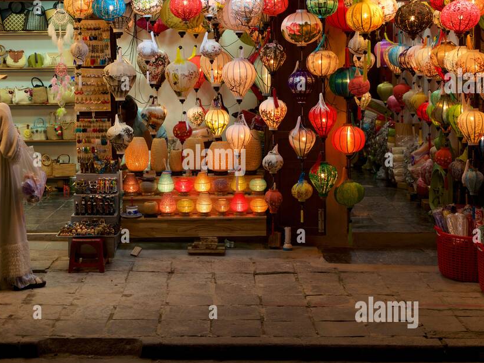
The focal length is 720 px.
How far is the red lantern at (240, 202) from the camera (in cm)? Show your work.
Edge pixels: (239, 191), (239, 214)
Physical span ≈ 27.8 cm
Span in the image = 214 - 191 = 23 px
Distance from the camera = focal length × physical span / span in the image = 720 × 27.8 / 23 = 870.3 cm
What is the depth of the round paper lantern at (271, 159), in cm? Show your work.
Edge pixels: (278, 145), (261, 164)
Physical span ≈ 27.9 cm
Span in the image = √((278 - 261)² + (164 - 145)²) = 25 px
Distance from the camera = focal length × physical span / span in the image = 720 × 27.9 / 25 = 803.5 cm
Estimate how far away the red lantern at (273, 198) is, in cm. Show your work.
Edge pixels: (274, 182), (271, 213)
Physical span ≈ 36.9 cm
Span in the image = √((274 - 271)² + (213 - 182)²) = 31 px
Distance from the camera = focal length × physical span / span in the image = 720 × 36.9 / 31 = 857.0 cm
